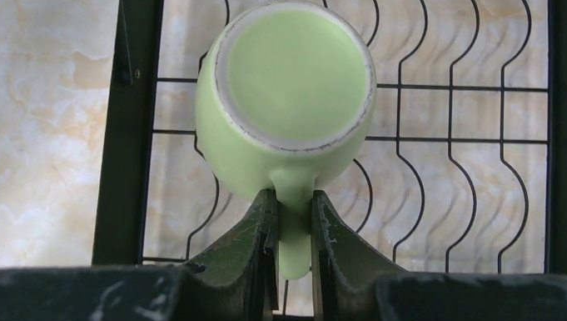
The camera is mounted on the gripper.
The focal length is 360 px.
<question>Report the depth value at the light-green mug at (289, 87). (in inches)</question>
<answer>approximately 4.8 inches</answer>
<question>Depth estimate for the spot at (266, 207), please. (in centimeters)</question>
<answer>approximately 12.0 centimeters</answer>
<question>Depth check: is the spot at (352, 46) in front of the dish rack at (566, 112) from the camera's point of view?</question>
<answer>yes</answer>
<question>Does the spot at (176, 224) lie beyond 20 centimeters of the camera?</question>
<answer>yes</answer>
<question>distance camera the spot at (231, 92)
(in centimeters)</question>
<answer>approximately 11.8 centimeters</answer>
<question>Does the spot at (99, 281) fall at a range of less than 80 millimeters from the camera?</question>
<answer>yes</answer>
